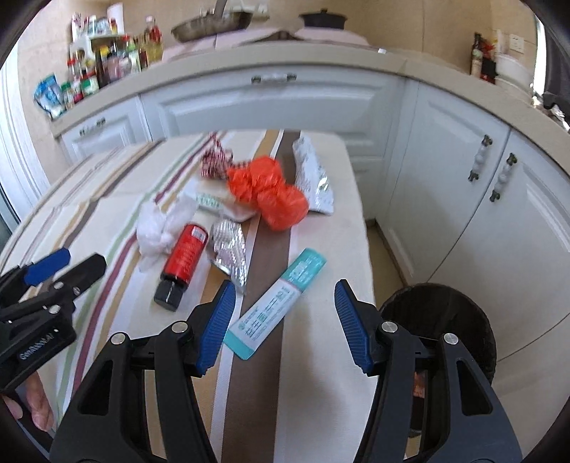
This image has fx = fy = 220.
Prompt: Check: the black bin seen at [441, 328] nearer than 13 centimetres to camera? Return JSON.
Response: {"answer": false}

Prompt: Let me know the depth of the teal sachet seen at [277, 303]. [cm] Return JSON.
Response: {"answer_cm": 13.9}

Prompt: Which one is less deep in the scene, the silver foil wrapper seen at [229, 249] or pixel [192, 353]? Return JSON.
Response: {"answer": "pixel [192, 353]"}

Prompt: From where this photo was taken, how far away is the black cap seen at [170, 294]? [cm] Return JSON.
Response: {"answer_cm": 13.1}

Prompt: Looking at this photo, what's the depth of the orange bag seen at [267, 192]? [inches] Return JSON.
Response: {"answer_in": 6.5}

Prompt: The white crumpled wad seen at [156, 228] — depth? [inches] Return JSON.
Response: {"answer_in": 6.1}

